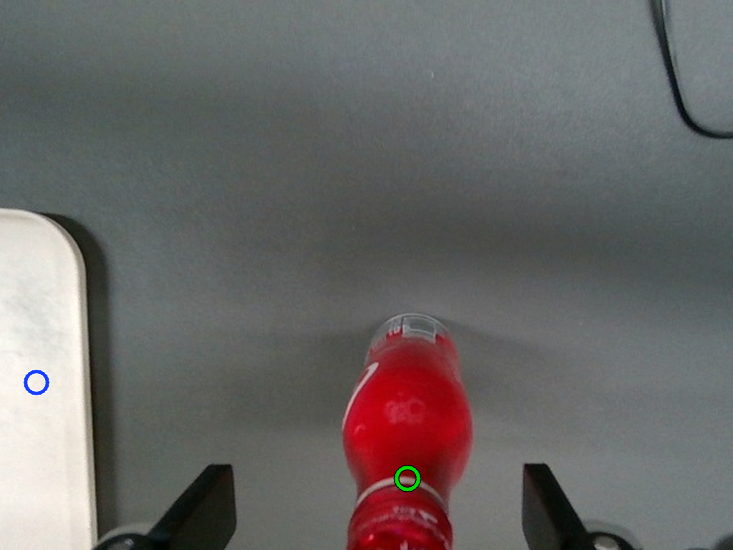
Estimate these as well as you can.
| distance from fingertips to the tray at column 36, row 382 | 0.261 m |
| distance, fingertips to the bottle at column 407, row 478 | 0.025 m |
